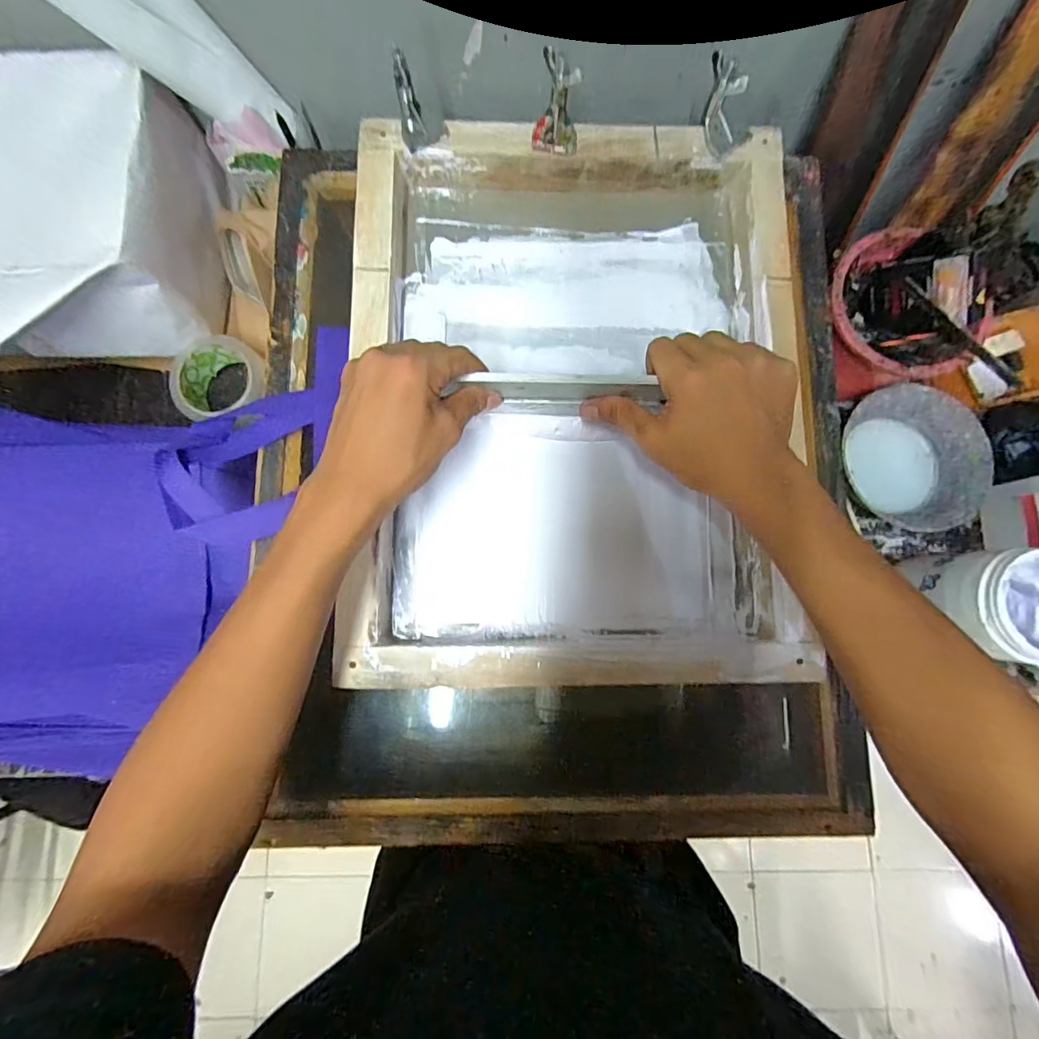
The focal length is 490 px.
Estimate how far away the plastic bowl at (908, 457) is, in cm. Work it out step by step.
Edge pixels: (841, 457), (993, 457)
Actual span ≈ 17.3 cm
Span in the image = 993 - 841 = 152 px
Depth = focal length * actual span / span in the image = 490 * 17.3 / 152 = 55.8 cm
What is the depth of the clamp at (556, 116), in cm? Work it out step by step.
Edge pixels: (554, 46), (540, 150)
Actual span ≈ 8.4 cm
Span in the image = sqrt((554 - 540)^2 + (150 - 46)^2) = 105 px
Depth = focal length * actual span / span in the image = 490 * 8.4 / 105 = 39.2 cm
